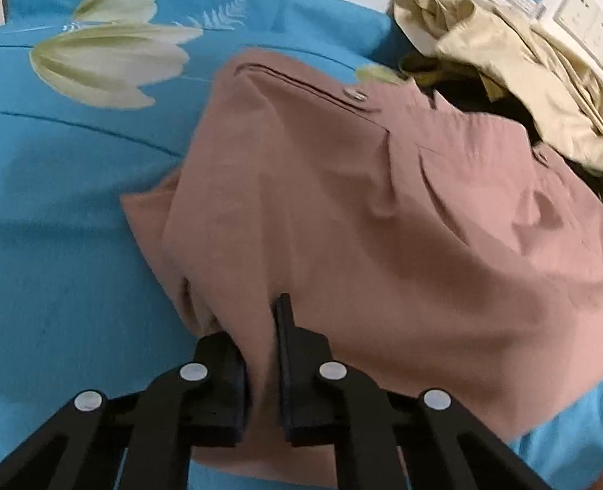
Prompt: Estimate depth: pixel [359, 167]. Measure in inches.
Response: 6.7 in

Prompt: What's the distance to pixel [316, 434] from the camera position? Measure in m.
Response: 0.068 m

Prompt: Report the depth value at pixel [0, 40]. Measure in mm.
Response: 187 mm

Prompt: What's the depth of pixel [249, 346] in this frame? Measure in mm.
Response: 91 mm

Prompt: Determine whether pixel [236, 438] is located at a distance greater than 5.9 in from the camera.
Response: no

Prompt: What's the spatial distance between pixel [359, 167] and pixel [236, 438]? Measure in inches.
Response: 5.5 in

